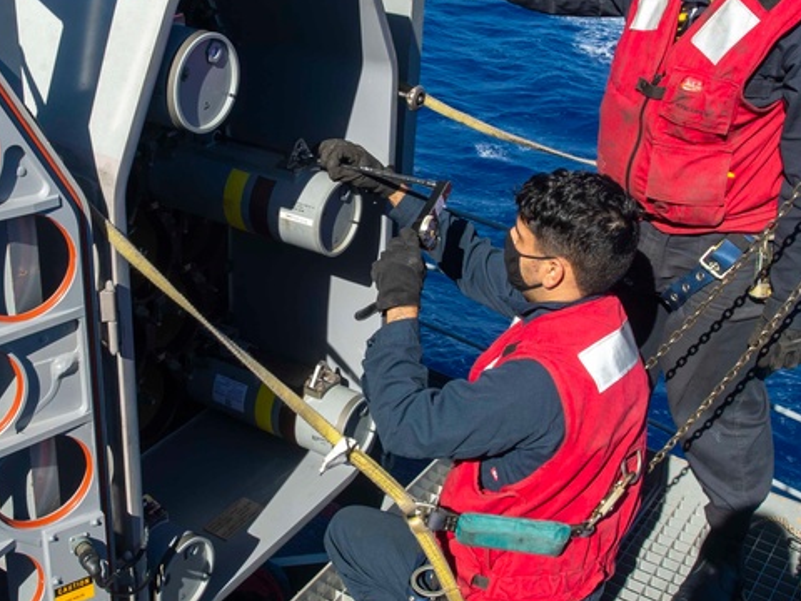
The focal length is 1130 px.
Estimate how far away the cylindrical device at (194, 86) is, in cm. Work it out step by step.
Opposite edges: (213, 31), (184, 131)
Physical size ~ 30.5 cm
Size in pixels = sqrt((213 - 184)**2 + (131 - 31)**2) = 104 px
Depth = focal length * physical size / size in pixels = 1130 * 30.5 / 104 = 331.4 cm
